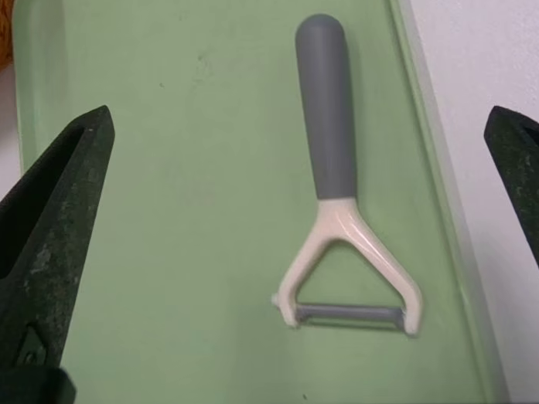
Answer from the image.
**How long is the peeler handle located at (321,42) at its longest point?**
About 8.2 cm, I think.

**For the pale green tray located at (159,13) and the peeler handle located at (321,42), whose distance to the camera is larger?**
I'd go with the pale green tray.

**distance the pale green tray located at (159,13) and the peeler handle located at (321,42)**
Looks like 12.4 cm.

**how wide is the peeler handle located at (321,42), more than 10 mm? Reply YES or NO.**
YES

